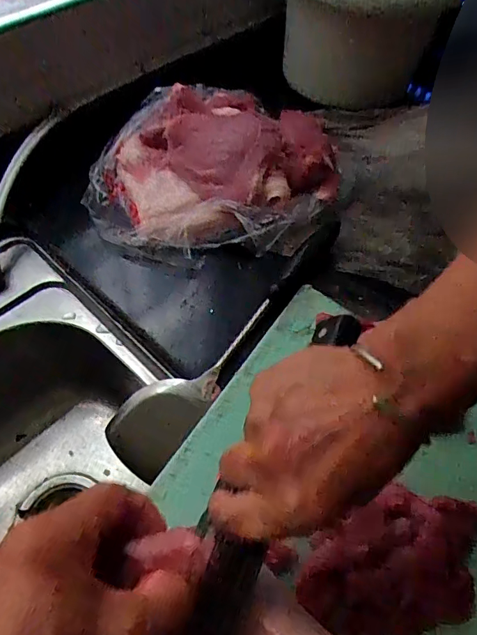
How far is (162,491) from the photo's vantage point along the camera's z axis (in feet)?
1.10

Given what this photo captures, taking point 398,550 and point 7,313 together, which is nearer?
point 398,550

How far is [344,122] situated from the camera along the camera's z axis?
591 mm

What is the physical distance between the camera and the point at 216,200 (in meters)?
0.46

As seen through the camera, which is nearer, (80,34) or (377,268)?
(377,268)

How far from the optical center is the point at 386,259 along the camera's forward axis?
47.3 centimetres

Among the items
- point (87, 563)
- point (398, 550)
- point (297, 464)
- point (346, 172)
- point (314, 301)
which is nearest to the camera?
point (87, 563)

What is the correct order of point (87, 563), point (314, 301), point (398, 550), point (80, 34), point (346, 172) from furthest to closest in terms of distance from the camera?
point (80, 34), point (346, 172), point (314, 301), point (398, 550), point (87, 563)

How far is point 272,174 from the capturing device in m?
0.46

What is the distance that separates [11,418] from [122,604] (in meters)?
0.46

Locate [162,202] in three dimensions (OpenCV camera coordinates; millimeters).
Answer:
(-82, -125, 475)

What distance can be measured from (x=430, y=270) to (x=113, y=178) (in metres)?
0.36

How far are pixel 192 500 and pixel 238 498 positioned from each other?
117 millimetres

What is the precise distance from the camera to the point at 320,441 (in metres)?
0.21

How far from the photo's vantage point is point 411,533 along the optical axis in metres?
0.31

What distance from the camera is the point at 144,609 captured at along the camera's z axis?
6.93 inches

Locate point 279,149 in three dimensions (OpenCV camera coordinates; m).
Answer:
(0.045, -0.184, 0.479)

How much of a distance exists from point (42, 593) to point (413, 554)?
0.25 m

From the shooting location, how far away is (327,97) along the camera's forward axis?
848 mm

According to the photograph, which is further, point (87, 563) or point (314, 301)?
point (314, 301)

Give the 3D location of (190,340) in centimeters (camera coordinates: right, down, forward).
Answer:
(-4.7, 2.3, 42.9)

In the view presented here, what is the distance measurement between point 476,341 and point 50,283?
1.400 feet

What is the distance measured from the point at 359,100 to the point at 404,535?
0.81 metres
